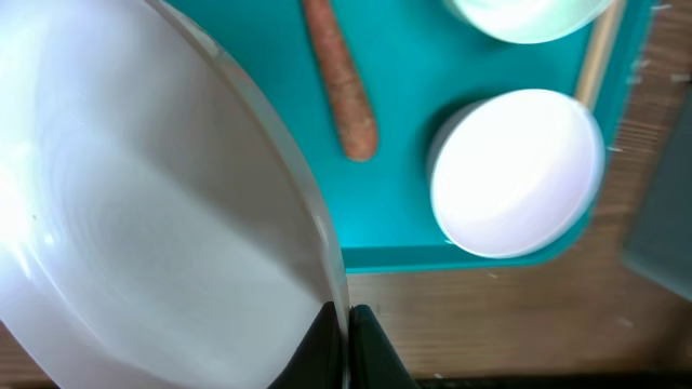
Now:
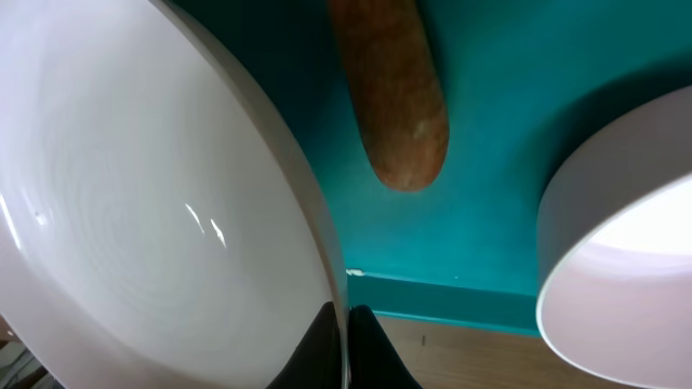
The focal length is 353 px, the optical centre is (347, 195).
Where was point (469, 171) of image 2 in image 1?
[392, 162]
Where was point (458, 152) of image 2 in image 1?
[385, 151]
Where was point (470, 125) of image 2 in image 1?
[389, 136]
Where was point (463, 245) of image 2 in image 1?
[395, 214]
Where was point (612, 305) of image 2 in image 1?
[476, 228]
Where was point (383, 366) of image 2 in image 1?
on the gripper
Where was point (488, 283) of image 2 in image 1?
[413, 241]
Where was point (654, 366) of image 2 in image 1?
[500, 248]
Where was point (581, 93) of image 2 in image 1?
[433, 117]
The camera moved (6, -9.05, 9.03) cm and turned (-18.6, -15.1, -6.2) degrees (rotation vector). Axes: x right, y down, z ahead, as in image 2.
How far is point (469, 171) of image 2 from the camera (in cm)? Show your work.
Same point in image 1: (392, 162)
Lens distortion: small
Without the rotation = (392, 162) rotated by (18.6, 15.1, 6.2) degrees = (513, 42)
Parallax in y = 42 − 171 = -129 px
Pixels from centre = 42 − 195 = -153 px
Depth = (focal length × move down − pixels from centre × move ahead) ÷ parallax = (353 × (-9.05) − (-153) × 9.03) ÷ (-129) = (-3194.65 − (-1381.59)) ÷ (-129) = -1813.06 ÷ (-129) = 14.1 cm
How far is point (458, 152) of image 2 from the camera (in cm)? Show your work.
Same point in image 1: (385, 151)
Lens distortion: small
Without the rotation = (385, 151) rotated by (18.6, 15.1, 6.2) degrees = (507, 27)
Parallax in y = 27 − 152 = -125 px
Pixels from centre = 27 − 195 = -168 px
Depth = (focal length × move down − pixels from centre × move ahead) ÷ parallax = (353 × (-9.05) − (-168) × 9.03) ÷ (-125) = (-3194.65 − (-1517.04)) ÷ (-125) = -1677.61 ÷ (-125) = 13.4 cm
